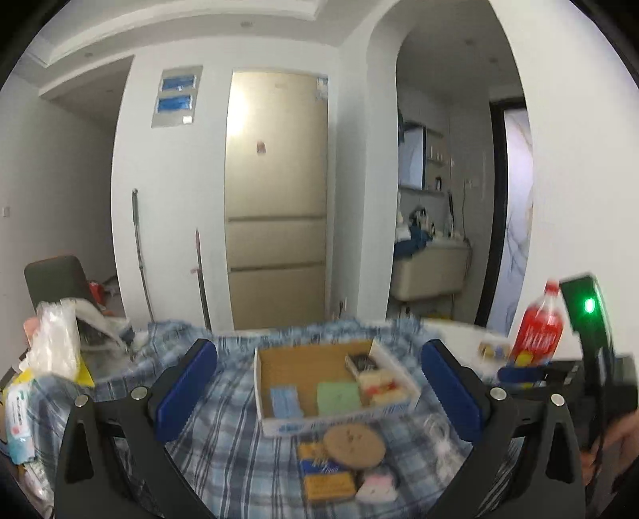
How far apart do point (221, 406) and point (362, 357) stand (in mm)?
273

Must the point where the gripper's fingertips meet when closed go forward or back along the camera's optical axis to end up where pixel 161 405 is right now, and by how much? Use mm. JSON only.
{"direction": "back", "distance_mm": 71}

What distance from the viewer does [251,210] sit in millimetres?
1137

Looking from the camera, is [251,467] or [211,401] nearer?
[251,467]

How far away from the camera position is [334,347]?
46.8cm

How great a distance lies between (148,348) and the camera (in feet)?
1.243

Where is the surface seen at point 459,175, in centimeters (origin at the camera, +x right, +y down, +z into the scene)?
(133.9, -90.1, 194.6)

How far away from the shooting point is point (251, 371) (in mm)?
424

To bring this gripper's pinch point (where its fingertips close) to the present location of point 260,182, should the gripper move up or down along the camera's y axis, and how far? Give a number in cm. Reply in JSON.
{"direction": "up", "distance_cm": 45.6}

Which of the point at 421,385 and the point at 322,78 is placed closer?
the point at 421,385

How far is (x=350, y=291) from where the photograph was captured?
1.645 meters

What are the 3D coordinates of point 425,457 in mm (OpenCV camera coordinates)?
(141, 251, 233)

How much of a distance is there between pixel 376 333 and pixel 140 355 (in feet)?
1.673

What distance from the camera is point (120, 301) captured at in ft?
7.287

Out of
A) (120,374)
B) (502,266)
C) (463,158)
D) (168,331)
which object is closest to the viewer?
(120,374)

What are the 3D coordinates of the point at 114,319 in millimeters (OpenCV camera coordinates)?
(-523, 128, 453)

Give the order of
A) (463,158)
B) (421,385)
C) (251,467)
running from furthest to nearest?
(463,158) → (421,385) → (251,467)

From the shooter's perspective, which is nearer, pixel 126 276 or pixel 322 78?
pixel 322 78

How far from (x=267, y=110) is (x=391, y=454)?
4.400ft

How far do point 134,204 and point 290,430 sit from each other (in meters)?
1.745

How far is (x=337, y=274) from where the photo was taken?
184.0 centimetres

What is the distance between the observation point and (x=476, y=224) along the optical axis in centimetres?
184.8

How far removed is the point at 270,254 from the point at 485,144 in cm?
203.1

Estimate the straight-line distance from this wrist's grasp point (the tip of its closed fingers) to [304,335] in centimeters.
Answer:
43.8

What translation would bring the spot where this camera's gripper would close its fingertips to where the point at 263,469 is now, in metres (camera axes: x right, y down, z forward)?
(-0.068, 0.213, 0.092)

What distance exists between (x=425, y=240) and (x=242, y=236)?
1.157 m

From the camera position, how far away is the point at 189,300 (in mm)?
1612
